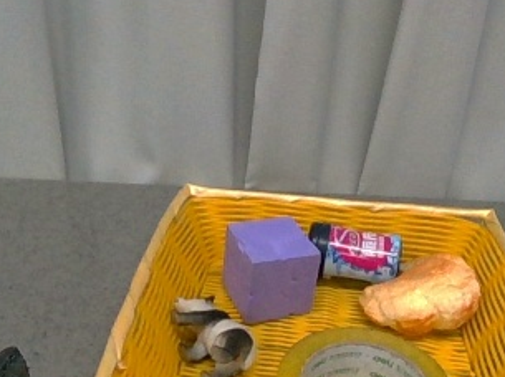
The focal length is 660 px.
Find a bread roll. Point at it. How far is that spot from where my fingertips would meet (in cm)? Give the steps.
Where the fingertips would meet: pixel (304, 372), depth ≈ 10.2 cm
Bread roll: pixel (434, 296), depth ≈ 49.4 cm
Ahead = object depth − fingertip depth = 49.4 − 10.2 = 39.2 cm
Right of the fingertips ≈ 13.7 cm
Down from the fingertips ≈ 1.5 cm
Straight-line distance = √(ahead² + right² + down²) = √(39.2² + 13.7² + 1.5²) = 41.6 cm
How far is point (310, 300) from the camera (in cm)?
53.4
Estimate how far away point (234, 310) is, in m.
0.541
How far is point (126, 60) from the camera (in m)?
0.669
